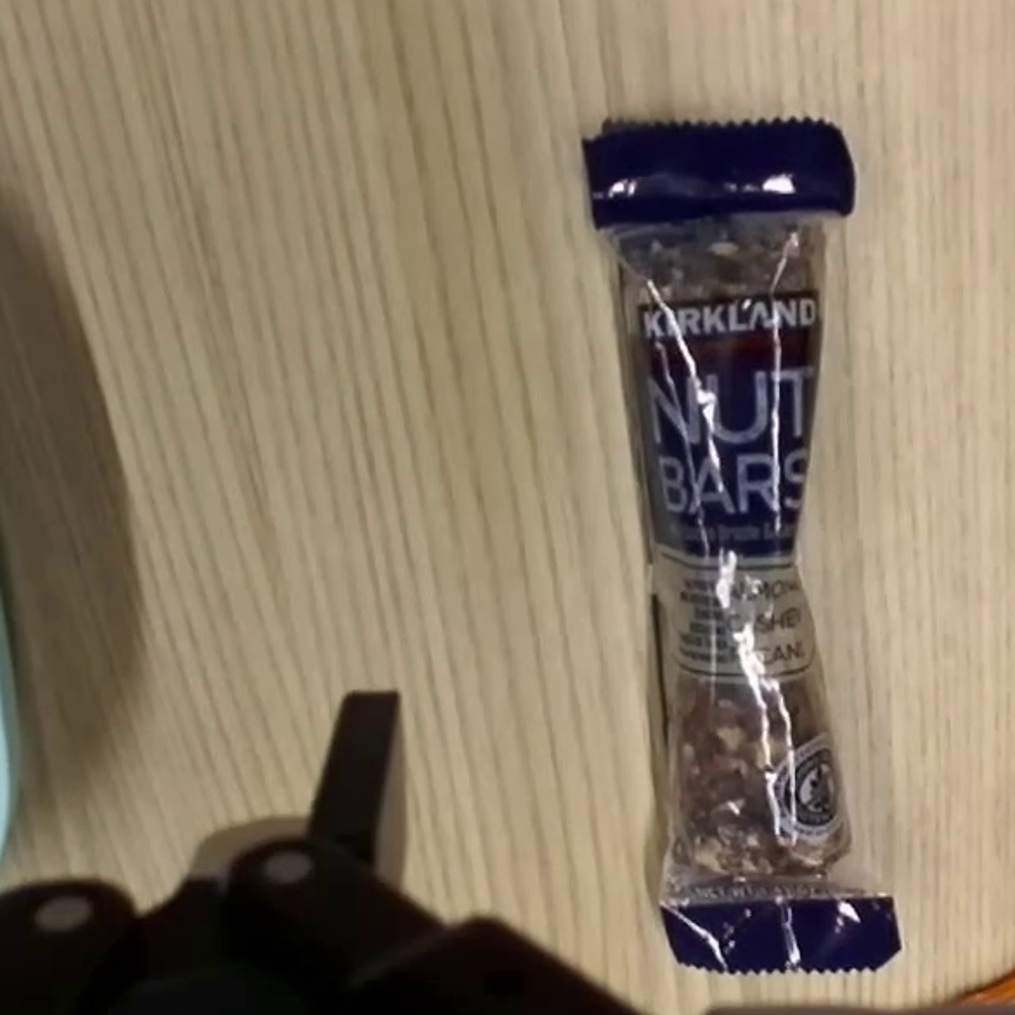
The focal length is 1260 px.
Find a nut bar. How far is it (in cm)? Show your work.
Pixel: (737, 487)
Edges: (716, 123), (767, 974)
Size in pixels = √((767 − 716)² + (974 − 123)²) = 853 px
Real size ≈ 16.3 cm
Depth = focal length × real size / size in pixels = 1260 × 16.3 / 853 = 24.1 cm
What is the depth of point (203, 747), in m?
0.264
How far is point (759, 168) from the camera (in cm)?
21.4
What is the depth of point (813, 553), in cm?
25.1
